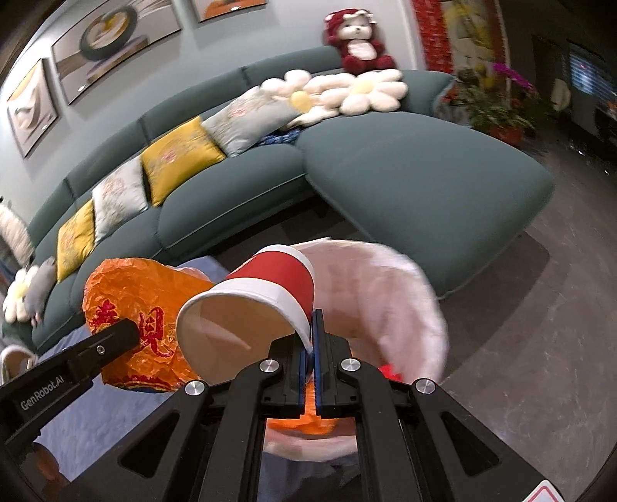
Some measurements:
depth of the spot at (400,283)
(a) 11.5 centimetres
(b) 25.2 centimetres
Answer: (b) 25.2 centimetres
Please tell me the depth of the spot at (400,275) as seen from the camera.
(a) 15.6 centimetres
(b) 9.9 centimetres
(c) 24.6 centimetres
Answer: (c) 24.6 centimetres
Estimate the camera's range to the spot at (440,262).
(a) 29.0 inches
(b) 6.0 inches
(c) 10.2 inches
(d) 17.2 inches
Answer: (d) 17.2 inches
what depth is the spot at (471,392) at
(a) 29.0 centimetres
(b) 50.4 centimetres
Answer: (b) 50.4 centimetres
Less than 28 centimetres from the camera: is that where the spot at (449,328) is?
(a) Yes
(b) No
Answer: (b) No
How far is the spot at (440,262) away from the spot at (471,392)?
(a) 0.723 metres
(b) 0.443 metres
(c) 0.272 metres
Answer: (b) 0.443 metres
